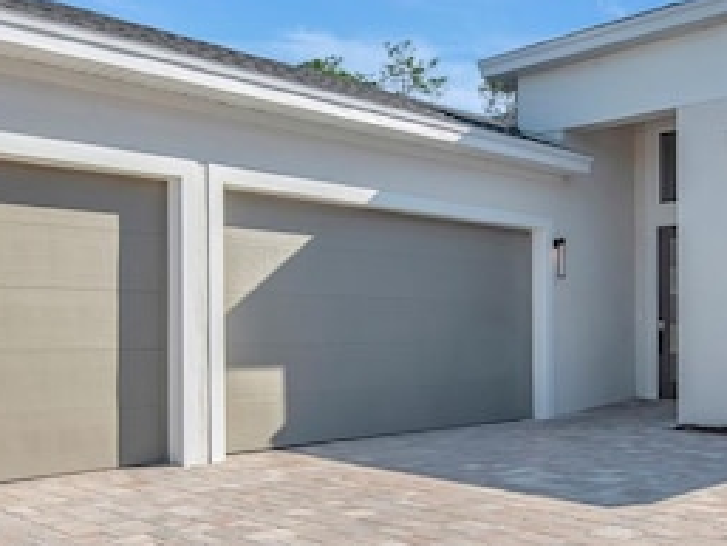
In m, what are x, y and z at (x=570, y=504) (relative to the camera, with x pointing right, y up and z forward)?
(1.40, -1.57, 5.79)

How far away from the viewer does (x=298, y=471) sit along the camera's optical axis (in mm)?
7383

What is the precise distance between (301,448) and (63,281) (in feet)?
9.13

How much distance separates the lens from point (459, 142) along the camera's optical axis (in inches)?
384

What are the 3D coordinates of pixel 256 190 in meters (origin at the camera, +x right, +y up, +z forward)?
(-0.98, 0.74, 8.37)

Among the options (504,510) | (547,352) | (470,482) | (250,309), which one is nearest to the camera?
(504,510)

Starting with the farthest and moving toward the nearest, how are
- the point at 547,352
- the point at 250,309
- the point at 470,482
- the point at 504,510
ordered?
the point at 547,352 → the point at 250,309 → the point at 470,482 → the point at 504,510

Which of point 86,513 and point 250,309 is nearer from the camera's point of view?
point 86,513

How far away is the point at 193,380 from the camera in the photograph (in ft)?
25.3

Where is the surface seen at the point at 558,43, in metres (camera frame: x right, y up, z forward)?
(2.46, 2.83, 11.14)

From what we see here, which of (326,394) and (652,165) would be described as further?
(652,165)

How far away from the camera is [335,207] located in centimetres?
916

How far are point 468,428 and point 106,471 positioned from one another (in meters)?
4.26

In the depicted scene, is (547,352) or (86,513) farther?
(547,352)

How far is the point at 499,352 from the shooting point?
10652mm

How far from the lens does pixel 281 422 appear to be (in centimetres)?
859

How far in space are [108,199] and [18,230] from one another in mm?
816

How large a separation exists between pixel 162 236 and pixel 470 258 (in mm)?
3946

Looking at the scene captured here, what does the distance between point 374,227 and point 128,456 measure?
3548 millimetres

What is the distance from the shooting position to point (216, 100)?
7.93m

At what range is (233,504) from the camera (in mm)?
6071

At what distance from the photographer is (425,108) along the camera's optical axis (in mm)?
10473

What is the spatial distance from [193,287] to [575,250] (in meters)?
5.64
